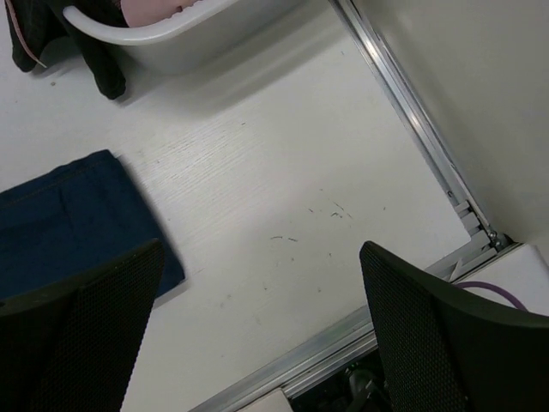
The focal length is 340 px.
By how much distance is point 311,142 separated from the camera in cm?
45.8

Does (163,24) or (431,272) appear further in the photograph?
(431,272)

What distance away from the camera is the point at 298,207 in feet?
1.498

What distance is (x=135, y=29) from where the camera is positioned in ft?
0.997

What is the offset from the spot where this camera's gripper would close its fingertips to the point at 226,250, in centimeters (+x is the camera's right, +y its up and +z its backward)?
(-5.8, -3.6, -30.4)

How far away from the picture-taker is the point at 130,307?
0.116 metres

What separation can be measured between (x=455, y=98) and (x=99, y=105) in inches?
18.54

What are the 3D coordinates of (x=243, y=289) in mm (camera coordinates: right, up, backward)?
(-43, -106, -454)

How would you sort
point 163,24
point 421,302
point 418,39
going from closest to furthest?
point 421,302
point 163,24
point 418,39

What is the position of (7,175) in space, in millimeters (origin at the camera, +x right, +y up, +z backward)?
(-363, 48, -451)

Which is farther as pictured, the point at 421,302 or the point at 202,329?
the point at 202,329

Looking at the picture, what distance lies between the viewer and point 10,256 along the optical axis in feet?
1.436

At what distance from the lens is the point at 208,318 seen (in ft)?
1.484

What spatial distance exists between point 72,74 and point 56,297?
47.9 centimetres

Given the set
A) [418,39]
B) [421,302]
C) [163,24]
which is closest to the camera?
[421,302]

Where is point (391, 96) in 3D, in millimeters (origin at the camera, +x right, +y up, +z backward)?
(163, 160, -465)

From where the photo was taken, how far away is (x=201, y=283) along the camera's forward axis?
45.3cm

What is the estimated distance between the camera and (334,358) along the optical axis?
457mm

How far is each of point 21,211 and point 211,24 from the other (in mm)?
341

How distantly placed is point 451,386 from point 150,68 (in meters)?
0.470

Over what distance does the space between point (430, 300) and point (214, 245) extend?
389 millimetres

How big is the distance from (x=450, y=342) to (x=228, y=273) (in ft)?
1.302

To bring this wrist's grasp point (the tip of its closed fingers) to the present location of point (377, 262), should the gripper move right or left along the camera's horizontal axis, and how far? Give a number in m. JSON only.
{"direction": "right", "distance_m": 0.045}

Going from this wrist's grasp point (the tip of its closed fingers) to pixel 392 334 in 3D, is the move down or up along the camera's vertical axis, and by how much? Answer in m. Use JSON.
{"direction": "down", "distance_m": 0.024}

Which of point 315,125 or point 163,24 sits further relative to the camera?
point 315,125

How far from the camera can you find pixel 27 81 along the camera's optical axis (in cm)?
45.2

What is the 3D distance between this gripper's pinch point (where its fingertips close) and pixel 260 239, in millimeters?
307
